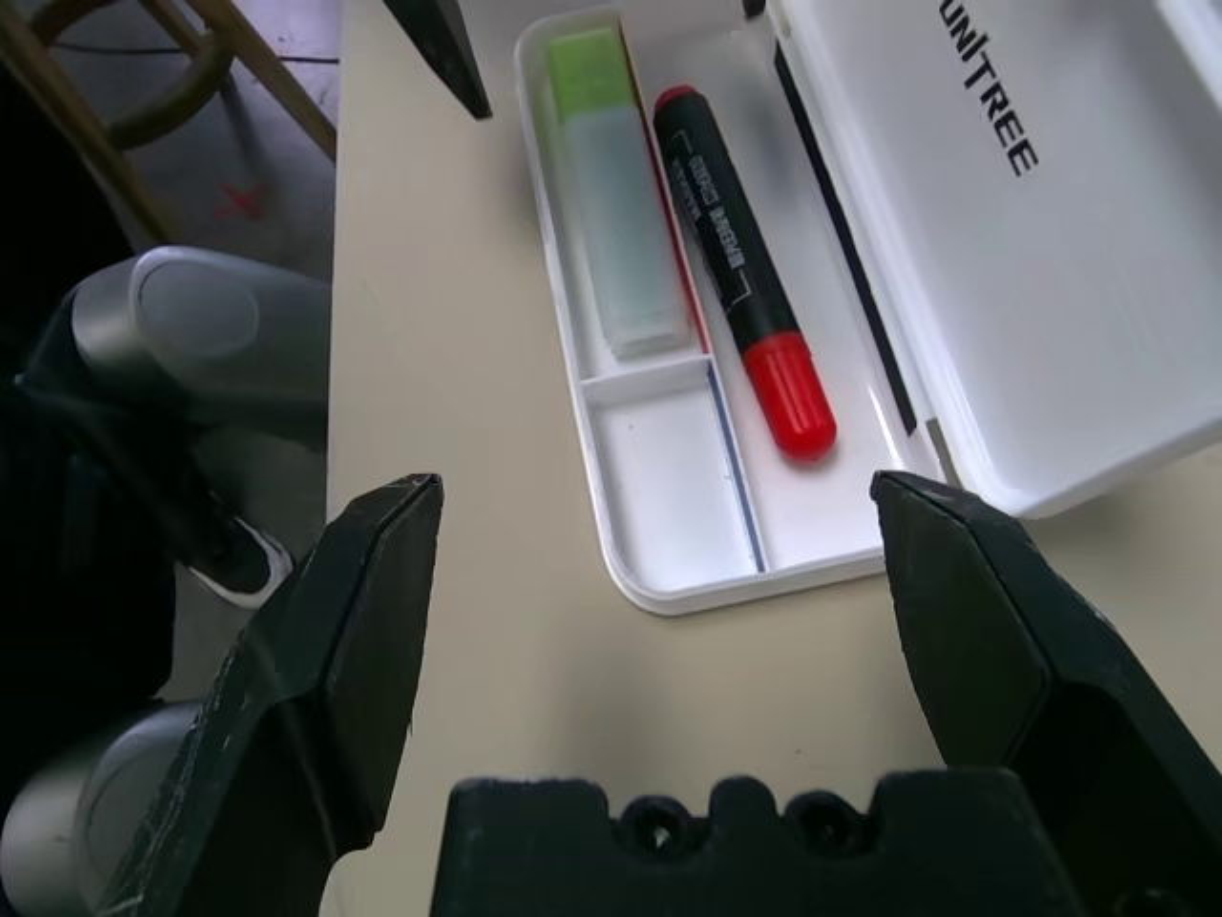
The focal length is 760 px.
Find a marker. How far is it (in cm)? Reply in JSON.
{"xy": [711, 199], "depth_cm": 21.7}
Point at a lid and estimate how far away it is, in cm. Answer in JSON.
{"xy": [1024, 151], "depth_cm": 16.4}
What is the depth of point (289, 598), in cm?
8.7
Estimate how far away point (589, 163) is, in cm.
23.0
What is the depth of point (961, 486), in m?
0.187
